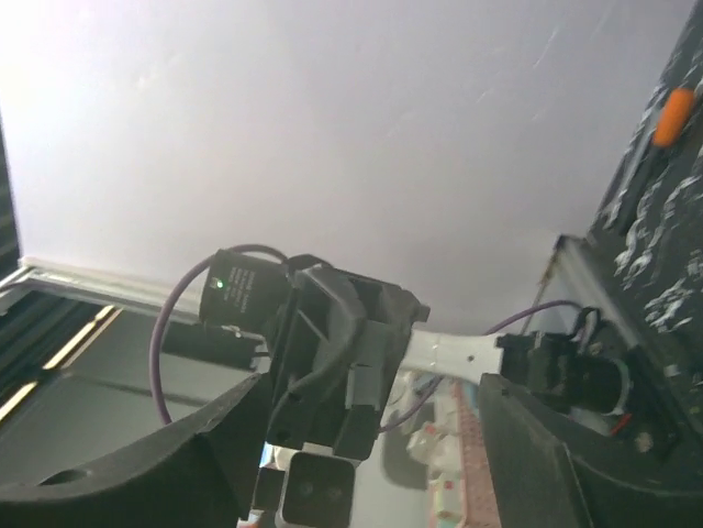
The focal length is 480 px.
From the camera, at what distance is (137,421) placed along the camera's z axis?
2.763m

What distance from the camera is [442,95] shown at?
0.685 metres

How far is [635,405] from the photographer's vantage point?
0.483 metres

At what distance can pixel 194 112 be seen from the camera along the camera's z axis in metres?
0.744

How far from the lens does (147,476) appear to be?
79 mm

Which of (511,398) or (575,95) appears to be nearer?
(511,398)

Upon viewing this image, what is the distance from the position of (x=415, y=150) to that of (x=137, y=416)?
2.658m

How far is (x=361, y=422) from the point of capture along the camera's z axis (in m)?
0.257

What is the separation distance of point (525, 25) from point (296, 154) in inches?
14.85

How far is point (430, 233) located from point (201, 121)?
40.4 centimetres

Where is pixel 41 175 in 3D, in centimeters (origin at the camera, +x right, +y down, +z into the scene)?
(-52.5, -15.0, 83.6)

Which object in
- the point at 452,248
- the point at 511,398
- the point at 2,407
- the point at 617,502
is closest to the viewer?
the point at 617,502

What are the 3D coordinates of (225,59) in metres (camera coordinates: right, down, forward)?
(-0.180, -0.293, 0.699)

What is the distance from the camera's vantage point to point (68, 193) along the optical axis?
84.8 centimetres

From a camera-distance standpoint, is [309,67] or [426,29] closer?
[426,29]

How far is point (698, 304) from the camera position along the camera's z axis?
43.0 cm

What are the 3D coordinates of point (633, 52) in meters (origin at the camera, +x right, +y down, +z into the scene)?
(0.381, -0.286, 0.618)

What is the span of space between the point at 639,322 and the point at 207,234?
674 mm

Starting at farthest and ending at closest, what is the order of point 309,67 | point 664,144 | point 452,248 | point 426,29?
point 452,248 → point 309,67 → point 426,29 → point 664,144

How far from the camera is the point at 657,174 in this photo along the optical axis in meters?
0.542

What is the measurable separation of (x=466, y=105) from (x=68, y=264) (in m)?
0.775

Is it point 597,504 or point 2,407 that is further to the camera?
point 2,407

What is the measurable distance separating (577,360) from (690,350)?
103mm
